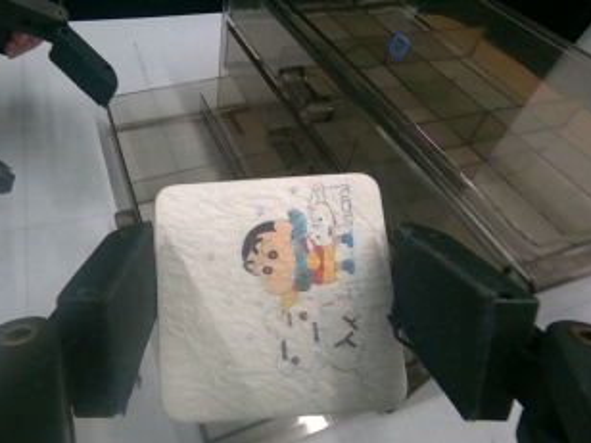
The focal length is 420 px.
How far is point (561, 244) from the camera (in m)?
0.110
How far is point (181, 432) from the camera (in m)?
0.169
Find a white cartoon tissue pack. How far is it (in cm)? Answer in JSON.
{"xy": [279, 346], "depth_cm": 8.5}
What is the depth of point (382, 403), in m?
0.083
